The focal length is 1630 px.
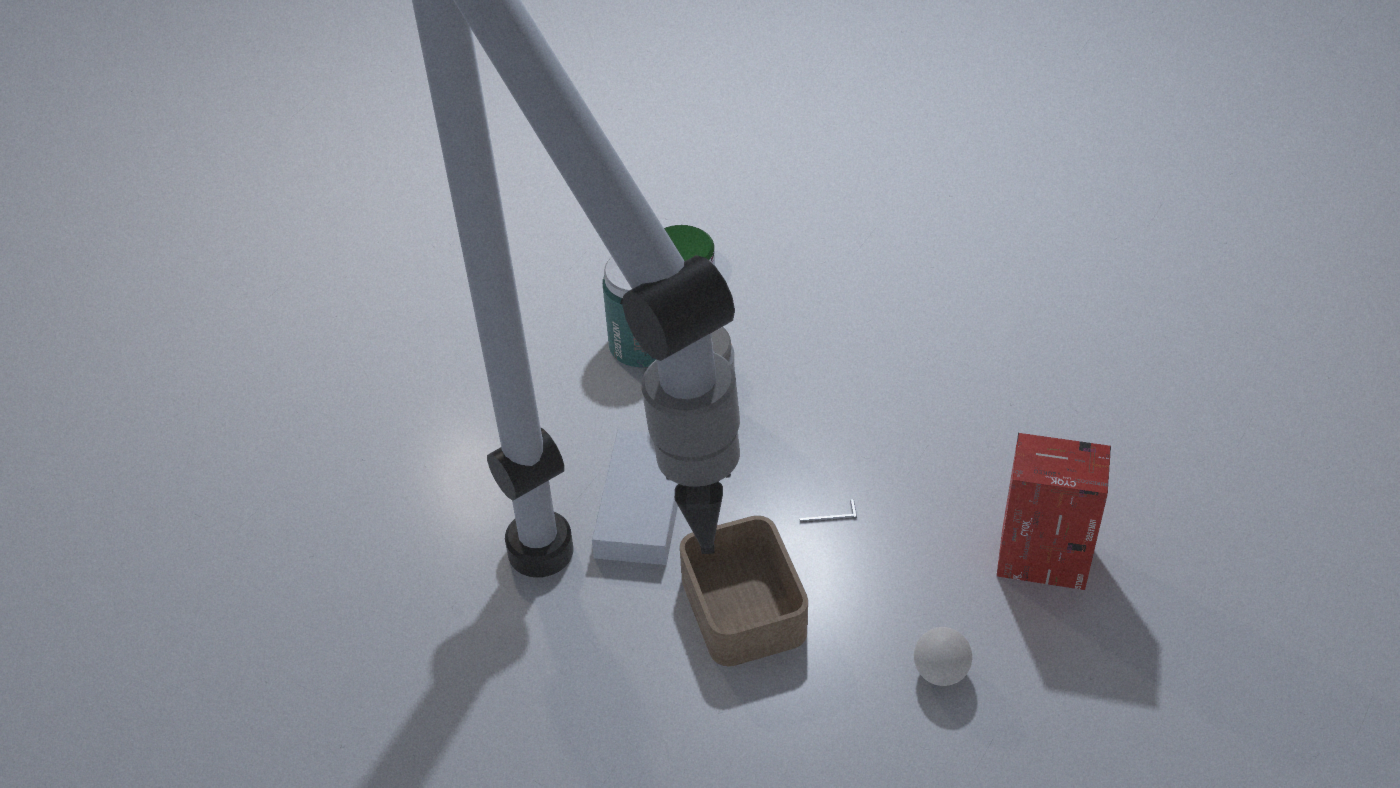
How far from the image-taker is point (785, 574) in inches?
65.56

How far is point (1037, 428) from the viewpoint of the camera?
72.00 inches

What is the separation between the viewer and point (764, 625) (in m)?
1.594

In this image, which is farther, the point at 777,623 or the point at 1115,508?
the point at 1115,508

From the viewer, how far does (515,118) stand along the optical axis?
88.40 inches

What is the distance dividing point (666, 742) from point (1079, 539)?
45.4 cm

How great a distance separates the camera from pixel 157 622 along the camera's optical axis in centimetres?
168.7

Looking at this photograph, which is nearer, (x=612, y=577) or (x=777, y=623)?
(x=777, y=623)

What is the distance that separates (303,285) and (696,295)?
1050 millimetres

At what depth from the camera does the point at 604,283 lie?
1857mm

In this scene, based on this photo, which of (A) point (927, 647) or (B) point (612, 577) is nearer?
(A) point (927, 647)

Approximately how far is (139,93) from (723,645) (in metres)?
1.275

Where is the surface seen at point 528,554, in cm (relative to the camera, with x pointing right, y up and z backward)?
(-17.7, -16.6, -168.7)

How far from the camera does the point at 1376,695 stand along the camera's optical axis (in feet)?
5.187

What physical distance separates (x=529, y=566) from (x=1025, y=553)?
50.9 cm

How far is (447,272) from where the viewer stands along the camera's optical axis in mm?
2037

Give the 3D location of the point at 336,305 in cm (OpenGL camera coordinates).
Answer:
(-44.6, 10.9, -200.2)
